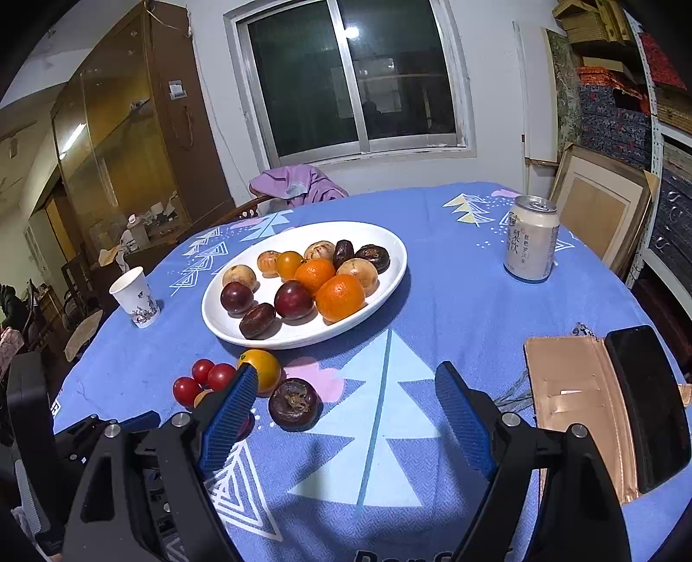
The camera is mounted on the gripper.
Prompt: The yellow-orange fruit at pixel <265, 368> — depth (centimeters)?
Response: 20.6 cm

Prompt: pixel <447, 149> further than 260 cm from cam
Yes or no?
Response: no

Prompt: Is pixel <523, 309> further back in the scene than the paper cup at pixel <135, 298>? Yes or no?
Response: no

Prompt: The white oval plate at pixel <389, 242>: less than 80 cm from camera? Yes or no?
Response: yes

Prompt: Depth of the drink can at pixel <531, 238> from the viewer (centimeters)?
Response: 23.1 cm

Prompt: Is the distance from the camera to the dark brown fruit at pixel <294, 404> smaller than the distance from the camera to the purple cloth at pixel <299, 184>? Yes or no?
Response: yes

